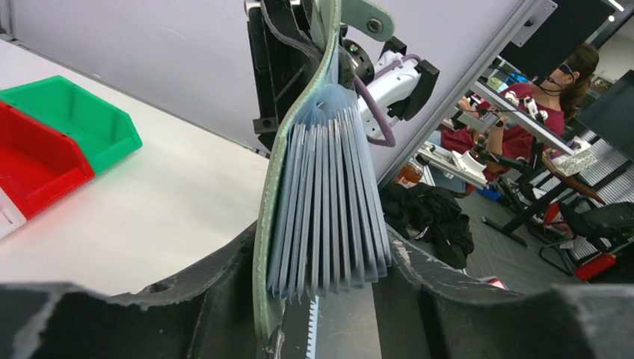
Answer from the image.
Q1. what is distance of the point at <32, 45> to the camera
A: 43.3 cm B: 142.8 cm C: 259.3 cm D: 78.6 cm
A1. D

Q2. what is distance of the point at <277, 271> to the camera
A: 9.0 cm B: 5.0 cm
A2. A

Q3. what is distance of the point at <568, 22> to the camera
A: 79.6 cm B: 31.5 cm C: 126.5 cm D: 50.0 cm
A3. A

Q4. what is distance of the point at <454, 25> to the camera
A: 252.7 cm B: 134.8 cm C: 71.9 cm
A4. C

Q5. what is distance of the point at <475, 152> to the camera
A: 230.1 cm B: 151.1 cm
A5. B

